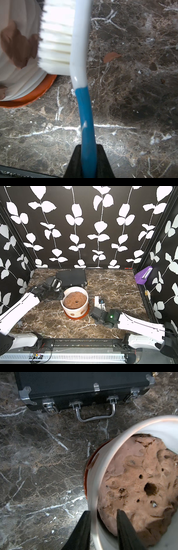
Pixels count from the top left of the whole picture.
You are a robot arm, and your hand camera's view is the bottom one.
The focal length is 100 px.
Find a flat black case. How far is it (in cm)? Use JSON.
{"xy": [84, 386], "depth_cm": 21.2}
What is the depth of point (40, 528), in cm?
24.7
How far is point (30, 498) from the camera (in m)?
0.24
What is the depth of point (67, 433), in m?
0.26
